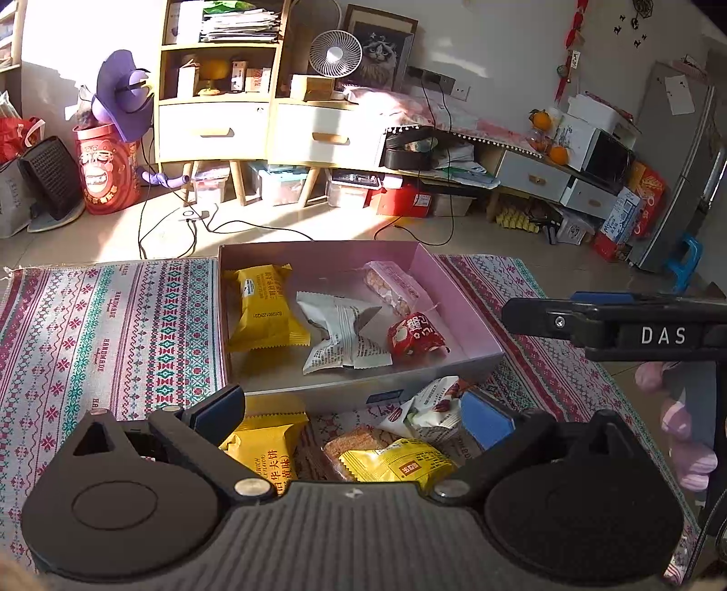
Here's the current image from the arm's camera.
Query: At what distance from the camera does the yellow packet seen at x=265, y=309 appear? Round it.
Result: 11 inches.
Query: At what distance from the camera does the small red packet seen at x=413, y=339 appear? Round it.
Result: 12 inches.
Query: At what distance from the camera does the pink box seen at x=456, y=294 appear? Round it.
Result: 15 inches.
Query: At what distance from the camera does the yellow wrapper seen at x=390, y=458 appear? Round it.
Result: 8 inches.
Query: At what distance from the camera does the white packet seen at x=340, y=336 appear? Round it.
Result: 11 inches.
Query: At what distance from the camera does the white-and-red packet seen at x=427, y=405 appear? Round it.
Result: 10 inches.
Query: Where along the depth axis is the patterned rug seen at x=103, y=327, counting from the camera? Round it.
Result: 11 inches.
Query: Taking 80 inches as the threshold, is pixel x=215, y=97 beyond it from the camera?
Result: No.
